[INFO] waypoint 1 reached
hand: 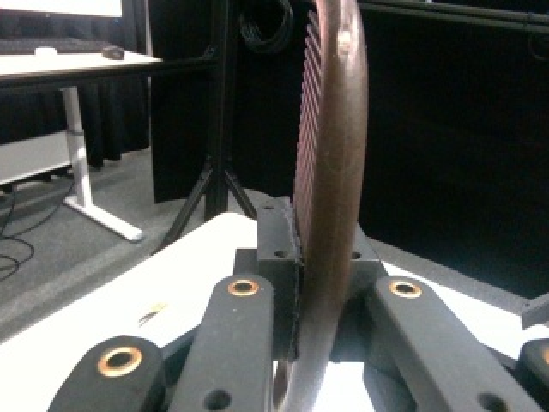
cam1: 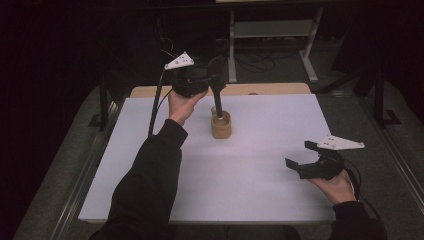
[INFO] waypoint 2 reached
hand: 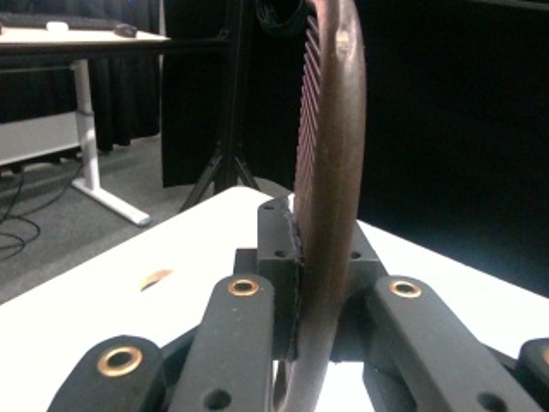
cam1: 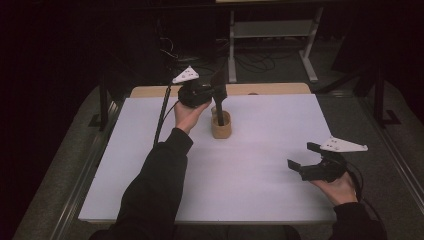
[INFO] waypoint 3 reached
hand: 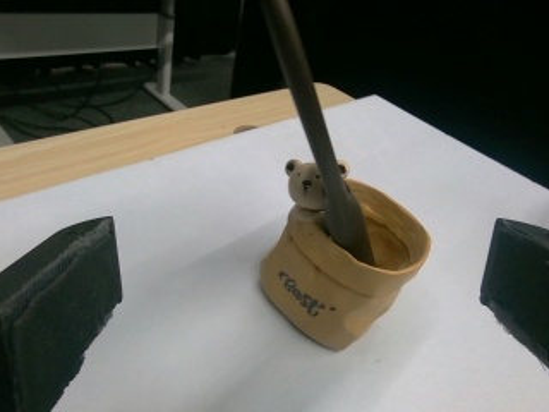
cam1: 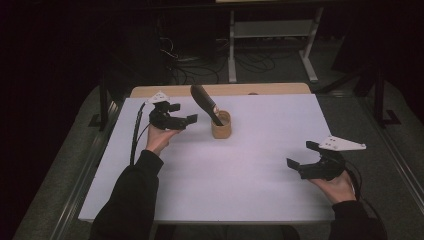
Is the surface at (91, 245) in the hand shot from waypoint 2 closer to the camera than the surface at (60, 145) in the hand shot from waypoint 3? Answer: no
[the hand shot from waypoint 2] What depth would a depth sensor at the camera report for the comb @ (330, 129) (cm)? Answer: 6 cm
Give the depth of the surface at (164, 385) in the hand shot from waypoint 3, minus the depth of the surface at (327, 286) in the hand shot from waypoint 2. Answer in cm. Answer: 12 cm
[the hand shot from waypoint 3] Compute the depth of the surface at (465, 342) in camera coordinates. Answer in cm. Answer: 26 cm
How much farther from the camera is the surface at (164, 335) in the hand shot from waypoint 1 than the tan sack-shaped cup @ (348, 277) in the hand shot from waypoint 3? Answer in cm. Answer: 18 cm
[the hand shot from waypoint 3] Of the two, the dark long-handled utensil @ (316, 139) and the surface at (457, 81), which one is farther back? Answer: the surface at (457, 81)
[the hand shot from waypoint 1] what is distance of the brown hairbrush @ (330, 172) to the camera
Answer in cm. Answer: 6 cm
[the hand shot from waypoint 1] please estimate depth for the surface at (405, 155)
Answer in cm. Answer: 128 cm
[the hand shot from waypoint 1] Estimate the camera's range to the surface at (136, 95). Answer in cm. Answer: 219 cm
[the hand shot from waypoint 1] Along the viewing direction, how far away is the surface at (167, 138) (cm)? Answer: 154 cm
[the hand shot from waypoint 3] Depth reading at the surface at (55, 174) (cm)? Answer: 32 cm
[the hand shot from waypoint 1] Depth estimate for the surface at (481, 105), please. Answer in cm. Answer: 111 cm
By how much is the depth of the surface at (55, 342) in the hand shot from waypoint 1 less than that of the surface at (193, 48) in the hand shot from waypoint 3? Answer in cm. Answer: 179 cm
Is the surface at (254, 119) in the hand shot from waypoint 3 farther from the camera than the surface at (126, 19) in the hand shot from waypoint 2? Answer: no
